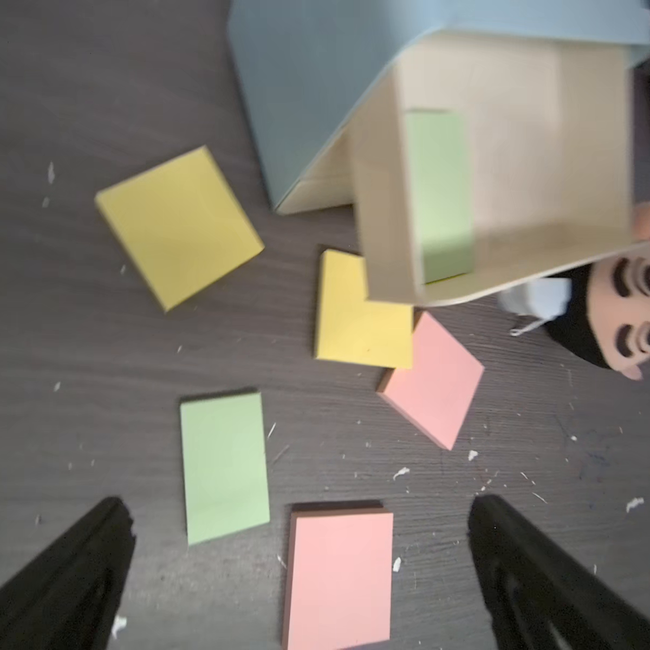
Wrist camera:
Query: How far is the plush toy located at (618, 323) in front of your fingers, counting only the gripper's forward direction?
Result: Looks like 8.0 in.
Query: Does reaching the plush toy located at (618, 323) mean moving the hand left or right?
Result: right
